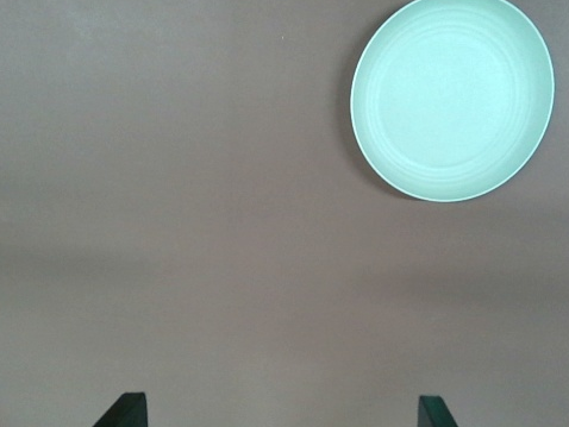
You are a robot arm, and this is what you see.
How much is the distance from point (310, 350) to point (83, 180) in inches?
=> approximately 14.1 inches
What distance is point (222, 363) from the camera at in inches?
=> approximately 24.6 inches
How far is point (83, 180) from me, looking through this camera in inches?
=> approximately 22.6 inches
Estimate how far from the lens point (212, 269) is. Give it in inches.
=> approximately 23.3 inches
